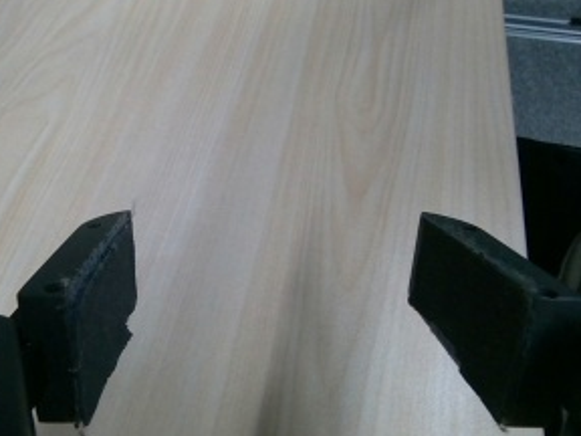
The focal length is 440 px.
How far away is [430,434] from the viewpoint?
0.153 meters

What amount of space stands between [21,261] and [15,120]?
86 mm

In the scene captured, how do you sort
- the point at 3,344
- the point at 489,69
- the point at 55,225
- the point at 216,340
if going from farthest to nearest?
the point at 489,69 > the point at 55,225 > the point at 216,340 > the point at 3,344

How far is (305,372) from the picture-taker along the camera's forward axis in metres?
0.160

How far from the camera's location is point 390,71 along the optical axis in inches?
9.47

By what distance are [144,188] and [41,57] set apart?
119 millimetres

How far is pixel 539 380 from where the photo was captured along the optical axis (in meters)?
0.077

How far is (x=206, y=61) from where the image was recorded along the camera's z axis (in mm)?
240

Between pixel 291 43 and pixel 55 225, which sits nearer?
pixel 55 225

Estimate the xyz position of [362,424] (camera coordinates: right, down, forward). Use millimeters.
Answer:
(24, 70, 153)

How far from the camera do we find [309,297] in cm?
17.4

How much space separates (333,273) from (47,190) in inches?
5.35

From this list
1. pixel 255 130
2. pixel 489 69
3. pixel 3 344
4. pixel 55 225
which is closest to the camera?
pixel 3 344

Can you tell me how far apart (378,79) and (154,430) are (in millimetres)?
195

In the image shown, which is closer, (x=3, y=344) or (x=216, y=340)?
(x=3, y=344)

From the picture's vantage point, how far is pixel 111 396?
151 mm

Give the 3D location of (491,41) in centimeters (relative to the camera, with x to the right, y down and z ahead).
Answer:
(11.0, -9.8, 25.5)

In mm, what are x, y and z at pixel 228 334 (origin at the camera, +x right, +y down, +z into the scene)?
(-24, 44, 165)

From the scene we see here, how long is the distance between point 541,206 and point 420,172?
0.194 meters

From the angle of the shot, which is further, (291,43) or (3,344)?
(291,43)

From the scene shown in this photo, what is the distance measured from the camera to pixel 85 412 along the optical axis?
0.070 m

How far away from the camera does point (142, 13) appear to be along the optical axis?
260 millimetres

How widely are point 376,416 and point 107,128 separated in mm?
177
